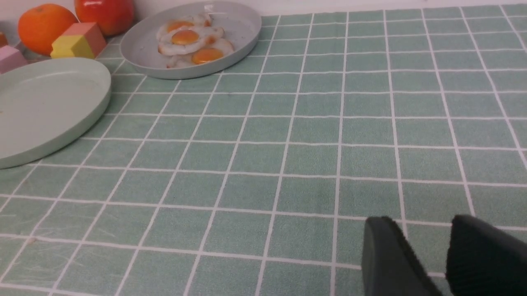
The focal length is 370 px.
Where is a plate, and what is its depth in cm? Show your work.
Position in the image: (235, 17)
Edges: (122, 54), (261, 26)
Span in pixels = √((261 − 122)² + (54 − 26)²) = 142 px
Physical span ≈ 18.6 cm
Depth = focal length × physical span / span in pixels = 370 × 18.6 / 142 = 48.5 cm
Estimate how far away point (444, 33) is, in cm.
46.5
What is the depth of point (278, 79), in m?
0.433
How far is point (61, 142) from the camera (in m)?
0.375
